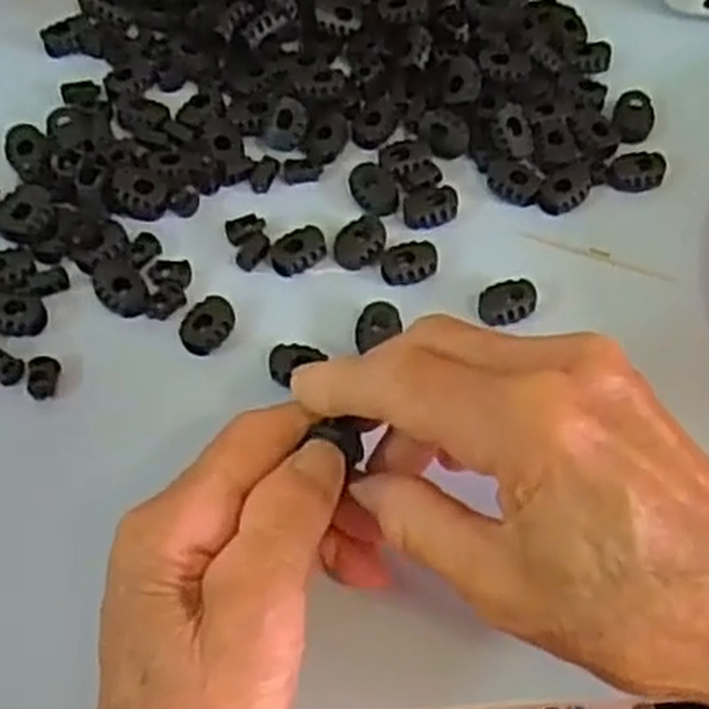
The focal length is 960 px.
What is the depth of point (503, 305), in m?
0.351
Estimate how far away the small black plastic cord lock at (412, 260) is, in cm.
36.2
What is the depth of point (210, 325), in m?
0.342
